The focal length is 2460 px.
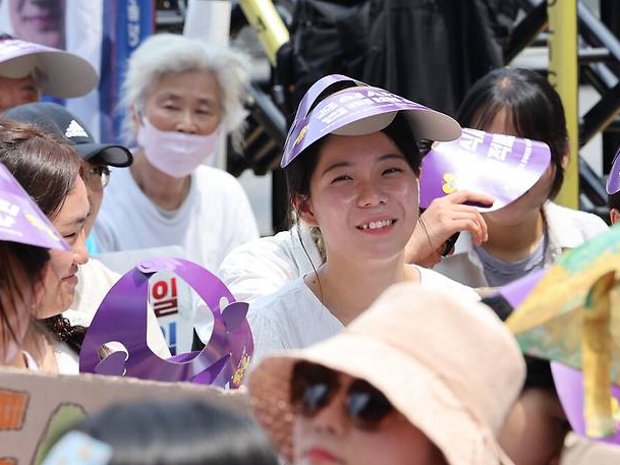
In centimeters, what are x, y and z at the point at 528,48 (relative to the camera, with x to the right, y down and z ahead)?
(95, -80, 1070)

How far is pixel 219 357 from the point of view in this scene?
4.54 metres

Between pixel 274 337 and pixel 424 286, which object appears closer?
pixel 424 286

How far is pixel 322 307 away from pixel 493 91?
5.55ft

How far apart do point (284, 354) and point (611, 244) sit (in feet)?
1.26

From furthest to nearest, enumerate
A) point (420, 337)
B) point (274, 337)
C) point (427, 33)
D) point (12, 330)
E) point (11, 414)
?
point (427, 33) → point (274, 337) → point (12, 330) → point (11, 414) → point (420, 337)

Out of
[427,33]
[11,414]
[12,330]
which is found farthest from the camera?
[427,33]

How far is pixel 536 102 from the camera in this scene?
6.64m

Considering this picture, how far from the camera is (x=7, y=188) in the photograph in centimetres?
363

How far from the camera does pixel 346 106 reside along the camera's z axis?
4855 millimetres

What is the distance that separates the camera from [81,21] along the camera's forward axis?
8783 millimetres

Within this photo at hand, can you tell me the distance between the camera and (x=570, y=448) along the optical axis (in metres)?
2.73

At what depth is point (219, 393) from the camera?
3.25 m

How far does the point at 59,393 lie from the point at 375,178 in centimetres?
202

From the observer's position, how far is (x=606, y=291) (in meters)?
2.67

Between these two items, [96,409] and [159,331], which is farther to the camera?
[159,331]

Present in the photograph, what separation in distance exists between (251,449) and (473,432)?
16.3 inches

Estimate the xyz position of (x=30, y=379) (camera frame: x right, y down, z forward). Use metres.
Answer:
(-0.37, 0.19, 3.22)

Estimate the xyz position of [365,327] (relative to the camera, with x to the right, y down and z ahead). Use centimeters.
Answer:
(6, 10, 270)

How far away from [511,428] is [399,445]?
0.91 feet

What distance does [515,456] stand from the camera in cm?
295

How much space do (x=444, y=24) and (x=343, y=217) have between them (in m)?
3.08

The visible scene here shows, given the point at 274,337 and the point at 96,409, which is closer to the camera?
the point at 96,409
